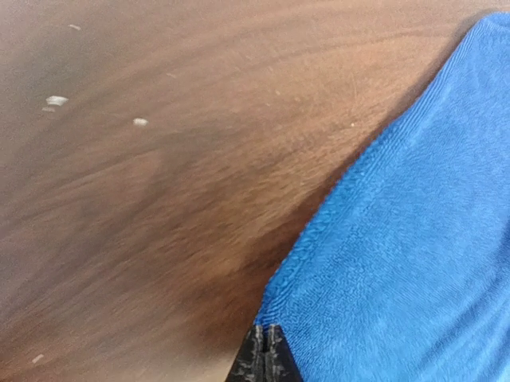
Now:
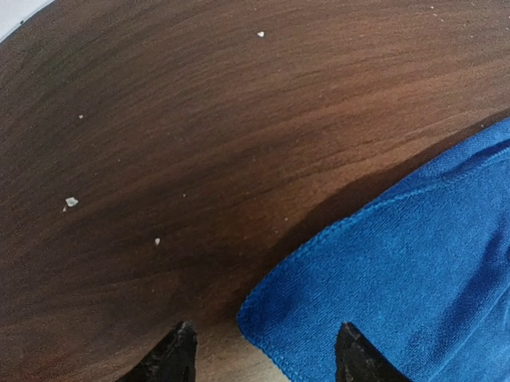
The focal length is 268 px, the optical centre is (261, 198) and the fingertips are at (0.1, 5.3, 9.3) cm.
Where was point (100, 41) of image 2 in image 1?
out of view
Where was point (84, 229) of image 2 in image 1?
[64, 124]
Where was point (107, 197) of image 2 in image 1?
[91, 88]
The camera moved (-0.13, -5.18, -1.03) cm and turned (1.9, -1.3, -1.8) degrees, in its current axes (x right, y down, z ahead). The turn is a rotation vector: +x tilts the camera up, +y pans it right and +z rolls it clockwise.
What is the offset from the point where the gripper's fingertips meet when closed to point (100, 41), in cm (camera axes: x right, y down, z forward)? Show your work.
In image 1: out of view, so can't triangulate
Estimated depth ≈ 12.8 cm
Right of the camera ≈ -10.1 cm
Down from the camera ≈ -9.9 cm
From the fingertips = (right, down, depth) − fingertips = (-10.1, -9.9, 12.8) − (0.1, 5.3, 9.3) = (-10.2, -15.2, 3.5) cm
Would closing now pinch that exact spot? no
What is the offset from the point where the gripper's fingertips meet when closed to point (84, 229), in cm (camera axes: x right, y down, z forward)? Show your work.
In image 1: (64, 124)
Lens distortion: too large to triangulate
Estimated depth ≈ 11.8 cm
Right of the camera ≈ -9.2 cm
Down from the camera ≈ 1.6 cm
From the fingertips = (right, down, depth) − fingertips = (-9.2, 1.6, 11.8) − (0.1, 5.3, 9.3) = (-9.3, -3.7, 2.5) cm
Would closing now pinch that exact spot? no
